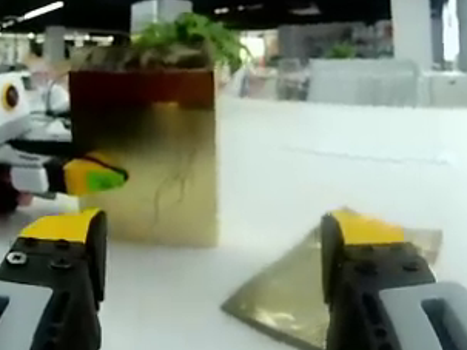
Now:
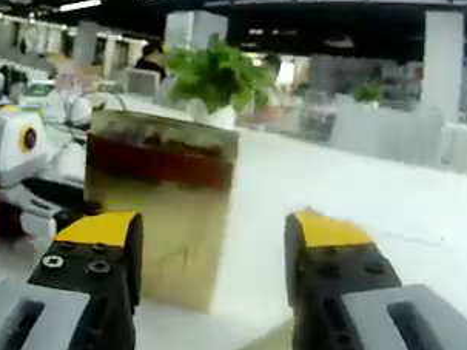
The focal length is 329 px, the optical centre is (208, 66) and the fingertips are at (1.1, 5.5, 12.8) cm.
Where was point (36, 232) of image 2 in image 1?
[27, 186]
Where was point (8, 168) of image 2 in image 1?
out of view
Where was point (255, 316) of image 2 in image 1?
[267, 243]
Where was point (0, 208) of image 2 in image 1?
out of view
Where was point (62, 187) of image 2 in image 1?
[48, 143]
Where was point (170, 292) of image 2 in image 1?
[167, 233]
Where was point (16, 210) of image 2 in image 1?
[5, 168]
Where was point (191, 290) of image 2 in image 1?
[192, 230]
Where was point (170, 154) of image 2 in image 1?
[155, 75]
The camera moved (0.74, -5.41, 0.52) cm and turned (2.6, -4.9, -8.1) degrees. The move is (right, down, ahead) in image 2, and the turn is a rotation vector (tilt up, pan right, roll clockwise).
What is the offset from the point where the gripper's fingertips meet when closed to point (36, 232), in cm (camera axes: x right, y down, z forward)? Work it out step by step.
Match in image 1: (27, 186)
Lens distortion: too large to triangulate
Depth ≈ 22.6 cm
Right of the camera ≈ -14.7 cm
Down from the camera ≈ 14.1 cm
Offset = (right, down, depth) - fingertips = (-14.7, 14.1, 22.6) - (1.1, 5.5, 12.8) = (-15.8, 8.6, 9.8) cm
Is that point where the fingertips would close? no
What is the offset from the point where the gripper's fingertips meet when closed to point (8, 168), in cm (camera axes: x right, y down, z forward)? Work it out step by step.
Match in image 1: out of view, so can't triangulate
Depth ≈ 24.9 cm
Right of the camera ≈ -18.3 cm
Down from the camera ≈ 9.3 cm
Offset = (right, down, depth) - fingertips = (-18.3, 9.3, 24.9) - (1.1, 5.5, 12.8) = (-19.4, 3.8, 12.1) cm
Is that point where the fingertips would close? no
